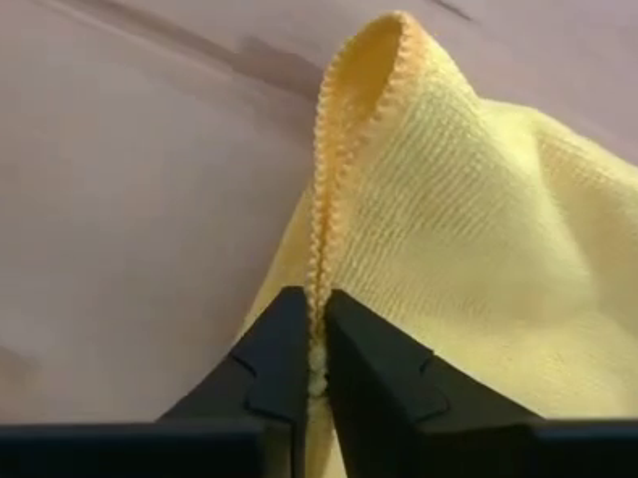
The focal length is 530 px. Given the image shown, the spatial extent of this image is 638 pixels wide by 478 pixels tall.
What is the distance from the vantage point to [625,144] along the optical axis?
0.551 ft

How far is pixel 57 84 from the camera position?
0.472 ft

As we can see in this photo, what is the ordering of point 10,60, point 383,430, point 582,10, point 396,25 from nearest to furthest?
point 383,430 → point 396,25 → point 10,60 → point 582,10

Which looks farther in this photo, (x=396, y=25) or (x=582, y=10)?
(x=582, y=10)

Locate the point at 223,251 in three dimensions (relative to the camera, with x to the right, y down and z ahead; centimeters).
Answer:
(-2.8, 0.4, 15.3)

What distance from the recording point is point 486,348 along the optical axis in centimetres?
15.7

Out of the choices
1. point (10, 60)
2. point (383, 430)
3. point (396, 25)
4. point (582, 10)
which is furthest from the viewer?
point (582, 10)

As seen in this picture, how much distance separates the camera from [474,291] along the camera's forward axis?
147 mm

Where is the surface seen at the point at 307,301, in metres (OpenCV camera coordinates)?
(-0.002, 0.012, 0.099)

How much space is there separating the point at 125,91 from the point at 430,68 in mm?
87

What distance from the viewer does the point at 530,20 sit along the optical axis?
0.530ft

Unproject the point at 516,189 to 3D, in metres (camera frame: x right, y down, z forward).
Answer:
(0.050, -0.013, 0.137)

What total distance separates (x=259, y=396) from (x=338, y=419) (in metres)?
0.04

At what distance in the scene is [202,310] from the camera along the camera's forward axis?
0.15m

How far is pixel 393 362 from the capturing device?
7.5cm

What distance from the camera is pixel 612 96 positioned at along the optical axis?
0.546 ft

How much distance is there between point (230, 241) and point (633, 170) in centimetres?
12.0

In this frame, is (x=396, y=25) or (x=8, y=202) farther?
(x=8, y=202)

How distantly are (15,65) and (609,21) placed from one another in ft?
0.58

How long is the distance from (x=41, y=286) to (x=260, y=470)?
0.14 m

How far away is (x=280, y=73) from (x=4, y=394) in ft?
0.41

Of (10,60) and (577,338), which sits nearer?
(10,60)

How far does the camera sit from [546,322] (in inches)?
6.33
